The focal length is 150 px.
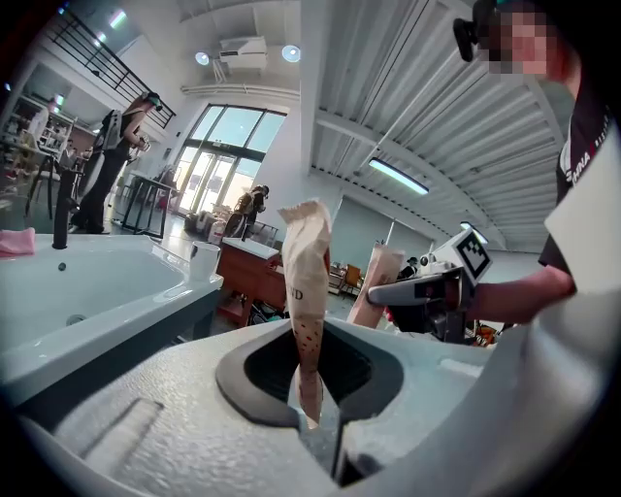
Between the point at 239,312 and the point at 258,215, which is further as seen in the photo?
the point at 258,215

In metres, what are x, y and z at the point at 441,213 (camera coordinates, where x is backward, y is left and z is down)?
(-2.918, -3.413, -0.827)

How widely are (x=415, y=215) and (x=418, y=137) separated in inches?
119.41

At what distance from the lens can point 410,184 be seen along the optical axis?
2057 millimetres

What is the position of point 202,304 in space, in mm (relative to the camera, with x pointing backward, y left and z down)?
(-322, 276, 155)

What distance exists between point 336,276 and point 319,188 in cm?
235.1

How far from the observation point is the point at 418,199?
114.79 inches

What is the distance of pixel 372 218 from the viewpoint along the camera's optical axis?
12.765 ft

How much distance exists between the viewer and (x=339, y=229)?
3849mm

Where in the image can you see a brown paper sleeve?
(306,282)

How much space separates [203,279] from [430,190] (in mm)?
3654

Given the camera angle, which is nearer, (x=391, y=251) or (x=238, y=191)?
(x=391, y=251)

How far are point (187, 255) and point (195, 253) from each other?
1.79 meters

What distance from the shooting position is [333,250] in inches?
152.64

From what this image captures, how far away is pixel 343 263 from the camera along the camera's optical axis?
3.91m

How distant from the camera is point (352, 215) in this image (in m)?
3.85

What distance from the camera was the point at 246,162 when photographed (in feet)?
12.48

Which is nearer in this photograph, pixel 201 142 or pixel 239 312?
pixel 239 312
